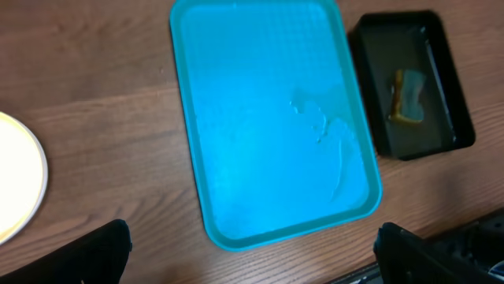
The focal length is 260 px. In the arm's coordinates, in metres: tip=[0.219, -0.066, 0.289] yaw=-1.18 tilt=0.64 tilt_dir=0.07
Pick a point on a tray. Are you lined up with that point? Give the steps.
Tray: pixel (260, 118)
Where the gripper would land if lowered straight down: (206, 193)
Offset right in the picture ~ 0.083 m
Offset up in the picture ~ 0.120 m
Picture right, in the arm's axes = (cos(yaw), sin(yaw)) = (cos(-1.18), sin(-1.18)) = (0.381, -0.925)
Picture up, in the arm's axes = (-sin(yaw), cos(yaw)) = (0.925, 0.381)
Move = offset right * picture right + offset up * picture up = 0.083 * (0.381, -0.925) + 0.120 * (0.925, 0.381) = (0.143, -0.031) m
New position = tip + move = (0.219, -0.066) + (0.143, -0.031) = (0.362, -0.097) m
Distance to move = sqrt(0.143**2 + (-0.031)**2) = 0.146 m
Lined up (within 0.02 m)? 0.146 >= 0.02, so no
